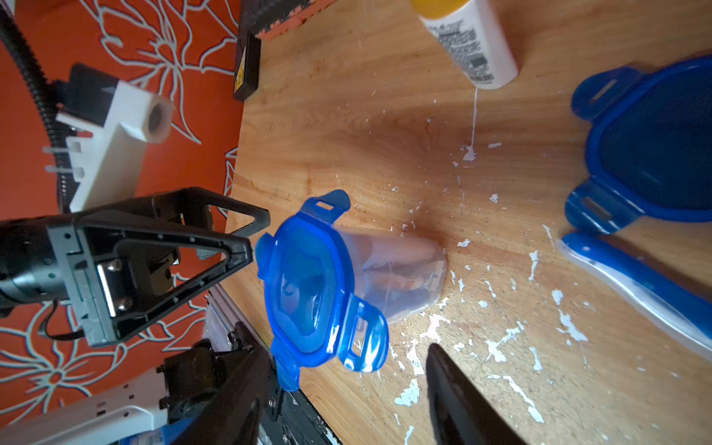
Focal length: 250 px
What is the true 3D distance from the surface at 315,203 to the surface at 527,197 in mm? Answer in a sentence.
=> distance from the surface at 315,203 to the surface at 527,197 is roughly 167 mm
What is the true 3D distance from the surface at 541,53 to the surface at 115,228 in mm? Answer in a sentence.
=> distance from the surface at 541,53 to the surface at 115,228 is roughly 314 mm
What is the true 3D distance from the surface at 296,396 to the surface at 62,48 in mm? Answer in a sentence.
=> distance from the surface at 296,396 to the surface at 62,48 is roughly 699 mm
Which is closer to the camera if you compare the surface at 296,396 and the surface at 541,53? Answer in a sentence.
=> Comparing the surface at 296,396 and the surface at 541,53, the smaller distance from the camera belongs to the surface at 541,53.
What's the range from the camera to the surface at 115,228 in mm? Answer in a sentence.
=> The photo places the surface at 115,228 at a depth of 137 mm.
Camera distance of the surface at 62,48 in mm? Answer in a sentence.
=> The surface at 62,48 is at a depth of 448 mm.
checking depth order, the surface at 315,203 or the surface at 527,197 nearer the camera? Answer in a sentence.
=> Of the surface at 315,203 and the surface at 527,197, the shallower in depth is the surface at 315,203.
